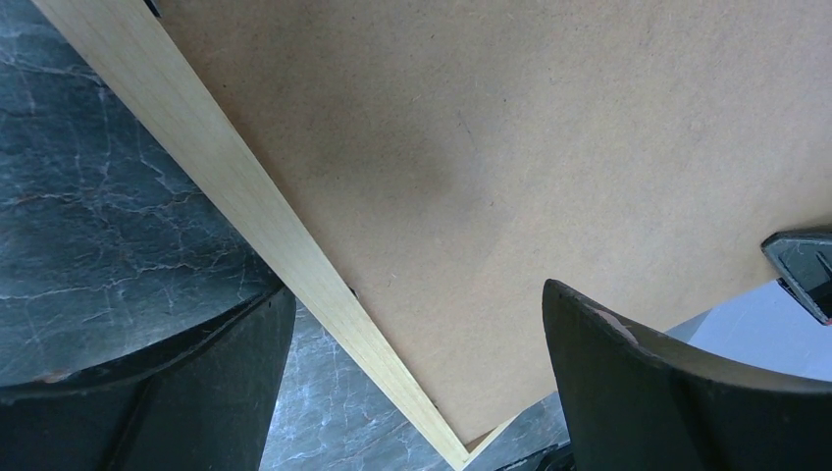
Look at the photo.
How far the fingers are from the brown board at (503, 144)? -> roughly 6.0 cm
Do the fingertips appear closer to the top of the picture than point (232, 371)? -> yes
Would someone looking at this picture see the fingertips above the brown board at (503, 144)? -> no
